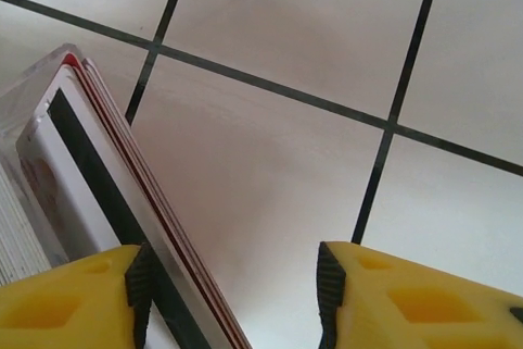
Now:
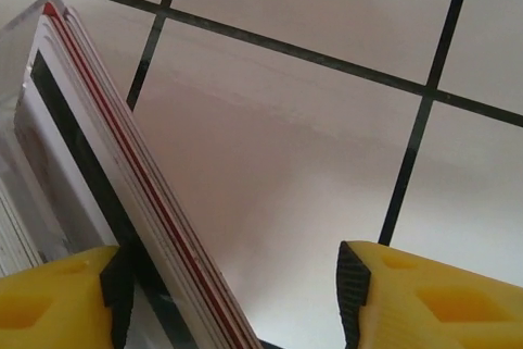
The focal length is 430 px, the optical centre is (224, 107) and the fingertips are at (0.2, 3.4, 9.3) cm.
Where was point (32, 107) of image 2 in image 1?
[44, 140]
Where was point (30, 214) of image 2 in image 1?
[42, 238]
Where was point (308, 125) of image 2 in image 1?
[288, 153]
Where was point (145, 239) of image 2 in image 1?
[156, 246]
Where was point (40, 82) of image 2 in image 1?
[58, 117]
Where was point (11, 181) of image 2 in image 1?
[27, 208]
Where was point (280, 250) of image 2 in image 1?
[261, 263]
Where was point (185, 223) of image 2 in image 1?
[184, 238]
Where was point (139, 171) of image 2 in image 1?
[147, 196]
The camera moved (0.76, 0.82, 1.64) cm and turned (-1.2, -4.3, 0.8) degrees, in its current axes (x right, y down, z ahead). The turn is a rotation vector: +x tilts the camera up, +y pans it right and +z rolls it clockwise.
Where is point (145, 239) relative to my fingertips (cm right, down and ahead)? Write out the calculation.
Same point in image 1: (156, 246)
Lens distortion: small
With the camera's turn undone = (156, 246) rotated by (1.2, 4.3, -0.8) degrees = (191, 236)
Disparity in x = 191 - 145 = 46 px
Pixels from centre = 191 - 224 = -33 px
Depth = (focal length * move right - pixels from centre * move ahead) / disparity = (430 * 0.76 - (-33) * 1.64) / 46 = (326.8 - (-54.12)) / 46 = 380.92 / 46 = 8.3 cm
Right of the camera = (x - centre x) * depth / focal length = (145 - 224) * 8.3 / 430 = -1.5 cm
Down from the camera = (y - centre y) * depth / focal length = (239 - 107) * 8.3 / 430 = 2.5 cm
Offset = (right, down, depth) - fingertips = (-1.5, 2.5, 8.3) - (0.2, 3.4, 9.3) = (-1.7, -0.9, -1.0) cm
Would the fingertips close on that exact spot? maybe
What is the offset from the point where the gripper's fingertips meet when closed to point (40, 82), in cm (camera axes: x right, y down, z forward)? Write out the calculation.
Same point in image 1: (58, 117)
Lens distortion: small
With the camera's turn undone = (58, 117) rotated by (1.2, 4.3, -0.8) degrees = (94, 110)
Disparity in x = 94 - 40 = 54 px
Pixels from centre = 94 - 224 = -130 px
Depth = (focal length * move right - pixels from centre * move ahead) / disparity = (430 * 0.76 - (-130) * 1.64) / 54 = (326.8 - (-213.2)) / 54 = 540 / 54 = 10.0 cm
Right of the camera = (x - centre x) * depth / focal length = (40 - 224) * 10.0 / 430 = -4.3 cm
Down from the camera = (y - centre y) * depth / focal length = (82 - 107) * 10.0 / 430 = -0.6 cm
Offset = (right, down, depth) - fingertips = (-4.3, -0.6, 10.0) - (0.2, 3.4, 9.3) = (-4.5, -4.0, 0.7) cm
Would the fingertips close on that exact spot? no
